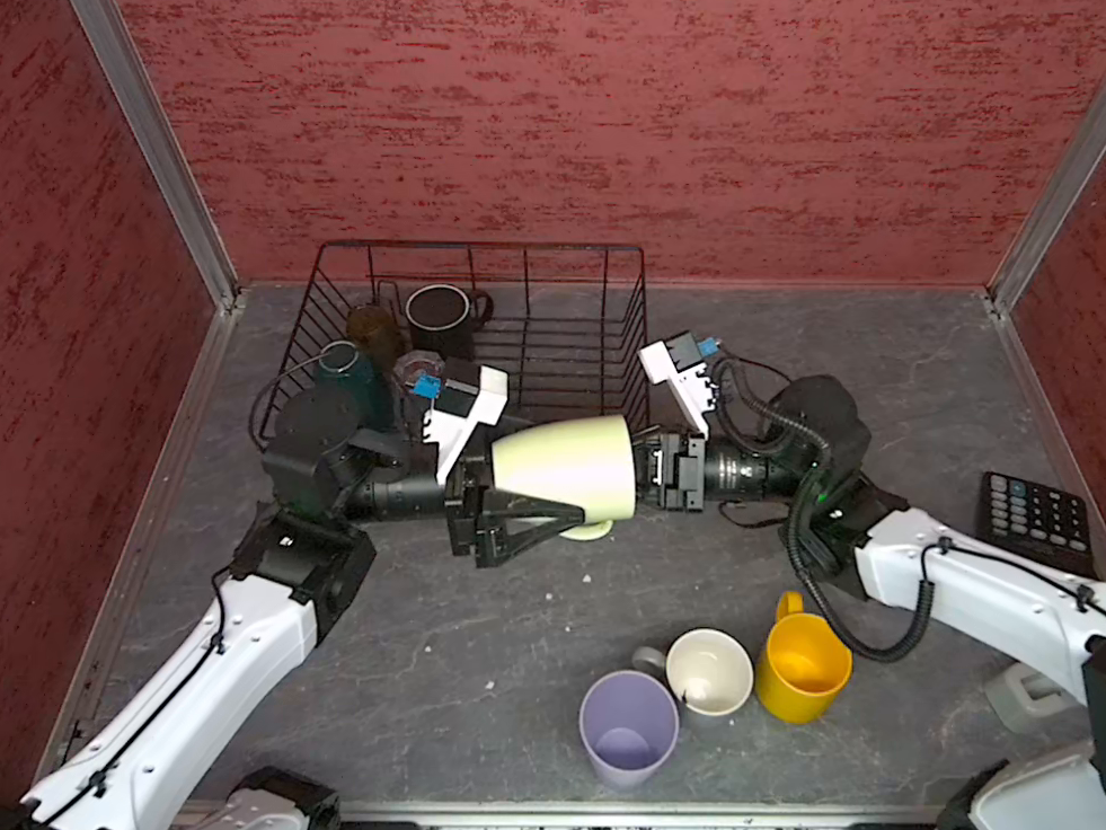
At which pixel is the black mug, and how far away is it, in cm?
(443, 317), 104.3 cm
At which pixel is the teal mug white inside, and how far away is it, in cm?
(342, 368), 95.7 cm
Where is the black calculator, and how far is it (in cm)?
(1051, 522), 97.3 cm
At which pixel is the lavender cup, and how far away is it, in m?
(628, 725), 0.831 m
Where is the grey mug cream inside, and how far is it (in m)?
(713, 669), 0.859 m
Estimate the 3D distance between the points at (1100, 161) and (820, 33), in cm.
43.3
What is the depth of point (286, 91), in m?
1.019
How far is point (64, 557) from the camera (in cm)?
89.5
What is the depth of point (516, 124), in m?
1.052
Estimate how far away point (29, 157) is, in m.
0.835
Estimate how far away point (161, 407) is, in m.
1.102
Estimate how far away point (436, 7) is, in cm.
93.1
